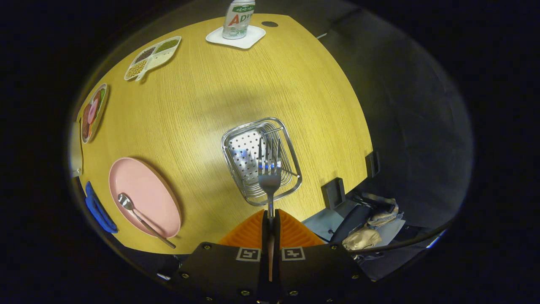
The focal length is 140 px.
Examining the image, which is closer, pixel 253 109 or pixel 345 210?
pixel 253 109

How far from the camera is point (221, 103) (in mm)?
228

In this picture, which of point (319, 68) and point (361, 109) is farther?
point (361, 109)

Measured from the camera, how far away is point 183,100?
202 mm

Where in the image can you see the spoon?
(141,217)

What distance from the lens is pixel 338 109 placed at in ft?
1.027

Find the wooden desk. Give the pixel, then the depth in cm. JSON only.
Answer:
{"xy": [219, 93], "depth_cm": 22.5}

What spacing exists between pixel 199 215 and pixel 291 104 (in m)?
0.330

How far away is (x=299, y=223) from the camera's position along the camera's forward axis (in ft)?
0.345

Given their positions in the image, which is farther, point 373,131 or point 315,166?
point 373,131

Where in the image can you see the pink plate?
[143,196]

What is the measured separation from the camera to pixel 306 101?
11.16 inches

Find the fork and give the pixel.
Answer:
[270, 175]

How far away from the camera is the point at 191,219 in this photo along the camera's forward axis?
0.688 ft

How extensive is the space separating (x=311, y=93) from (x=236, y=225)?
38.0 cm

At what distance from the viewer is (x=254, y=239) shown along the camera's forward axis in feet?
0.265

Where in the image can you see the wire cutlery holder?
[262, 160]

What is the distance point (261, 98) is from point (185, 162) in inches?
8.03

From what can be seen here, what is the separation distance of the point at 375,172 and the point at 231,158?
1.376ft

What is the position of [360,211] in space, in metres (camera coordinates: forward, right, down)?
(0.817, 0.689, 0.520)

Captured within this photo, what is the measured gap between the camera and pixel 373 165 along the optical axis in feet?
1.116

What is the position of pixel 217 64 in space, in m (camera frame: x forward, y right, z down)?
(0.216, -0.125, -0.226)
